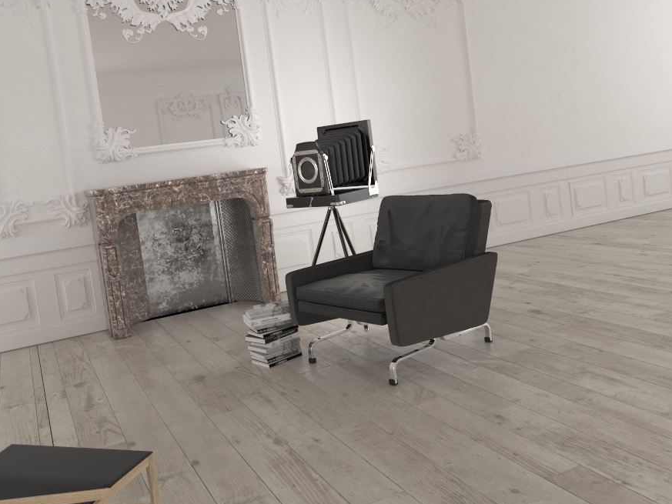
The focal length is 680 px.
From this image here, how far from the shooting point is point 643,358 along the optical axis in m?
3.83

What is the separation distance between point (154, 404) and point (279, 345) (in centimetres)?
87

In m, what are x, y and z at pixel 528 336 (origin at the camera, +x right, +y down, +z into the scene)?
(1.23, 0.54, 4.44)

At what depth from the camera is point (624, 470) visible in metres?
2.70

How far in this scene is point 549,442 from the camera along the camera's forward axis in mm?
2999

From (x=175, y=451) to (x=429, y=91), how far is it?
5049mm

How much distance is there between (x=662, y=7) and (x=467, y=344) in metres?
6.57

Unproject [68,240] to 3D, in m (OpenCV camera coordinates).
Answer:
(-2.30, -0.10, 5.80)

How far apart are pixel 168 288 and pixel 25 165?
167 cm

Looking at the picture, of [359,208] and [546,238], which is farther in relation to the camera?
[546,238]

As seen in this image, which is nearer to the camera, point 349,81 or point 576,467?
point 576,467

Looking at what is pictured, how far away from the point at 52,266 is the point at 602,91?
6.57m

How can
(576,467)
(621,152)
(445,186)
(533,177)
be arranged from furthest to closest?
(621,152)
(533,177)
(445,186)
(576,467)

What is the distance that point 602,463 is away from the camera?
2772mm

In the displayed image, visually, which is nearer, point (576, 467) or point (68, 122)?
point (576, 467)

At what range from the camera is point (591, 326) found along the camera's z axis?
4493 millimetres

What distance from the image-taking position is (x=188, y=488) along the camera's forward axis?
2.96 m

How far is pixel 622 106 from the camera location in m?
8.48

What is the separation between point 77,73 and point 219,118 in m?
1.30

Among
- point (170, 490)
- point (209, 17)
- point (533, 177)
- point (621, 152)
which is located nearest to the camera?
point (170, 490)

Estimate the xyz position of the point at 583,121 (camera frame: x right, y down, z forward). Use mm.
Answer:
(3002, -1588, 8224)

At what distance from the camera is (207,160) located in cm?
626

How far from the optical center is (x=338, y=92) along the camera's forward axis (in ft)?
22.2
